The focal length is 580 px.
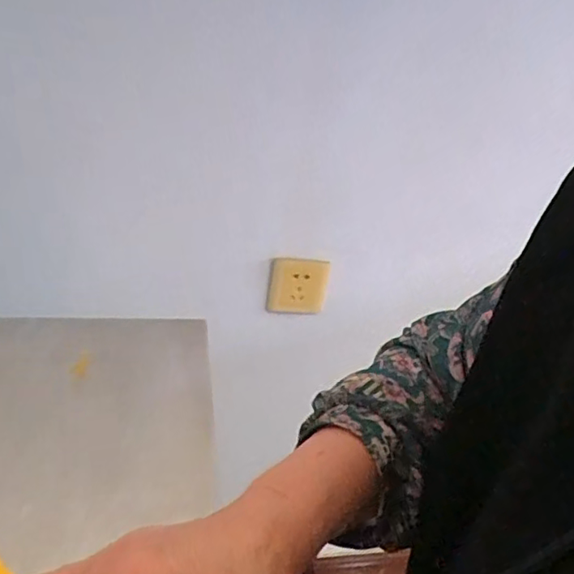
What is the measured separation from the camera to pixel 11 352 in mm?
480

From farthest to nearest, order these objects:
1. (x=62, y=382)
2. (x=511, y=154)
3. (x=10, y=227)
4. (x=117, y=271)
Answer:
1. (x=511, y=154)
2. (x=117, y=271)
3. (x=10, y=227)
4. (x=62, y=382)

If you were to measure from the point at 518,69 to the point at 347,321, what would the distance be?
1.513ft

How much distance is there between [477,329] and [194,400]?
0.736 ft

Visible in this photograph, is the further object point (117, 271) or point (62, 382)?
point (117, 271)

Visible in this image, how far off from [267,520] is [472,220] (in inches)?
31.31

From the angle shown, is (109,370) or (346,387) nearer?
(346,387)

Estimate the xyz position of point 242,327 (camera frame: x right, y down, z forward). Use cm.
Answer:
(-7.3, 6.6, 93.4)

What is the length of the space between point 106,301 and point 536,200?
0.73 m

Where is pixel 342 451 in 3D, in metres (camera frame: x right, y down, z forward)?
(0.031, 0.092, 0.322)

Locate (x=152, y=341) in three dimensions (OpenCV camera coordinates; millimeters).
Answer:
(-122, 50, 525)

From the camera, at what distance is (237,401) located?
96.3cm

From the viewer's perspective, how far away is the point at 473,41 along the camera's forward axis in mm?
727

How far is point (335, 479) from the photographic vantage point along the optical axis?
30.5 cm

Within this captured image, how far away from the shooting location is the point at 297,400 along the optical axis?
1.01 metres

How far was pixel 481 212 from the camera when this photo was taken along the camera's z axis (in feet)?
3.12

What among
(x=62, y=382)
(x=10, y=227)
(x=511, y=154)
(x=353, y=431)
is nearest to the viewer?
(x=353, y=431)

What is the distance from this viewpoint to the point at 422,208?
896mm

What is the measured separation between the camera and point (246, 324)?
0.94 m

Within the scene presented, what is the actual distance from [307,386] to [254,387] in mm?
102

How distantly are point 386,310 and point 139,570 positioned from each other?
2.623 feet

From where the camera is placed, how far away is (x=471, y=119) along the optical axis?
831 mm

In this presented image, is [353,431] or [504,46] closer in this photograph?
[353,431]
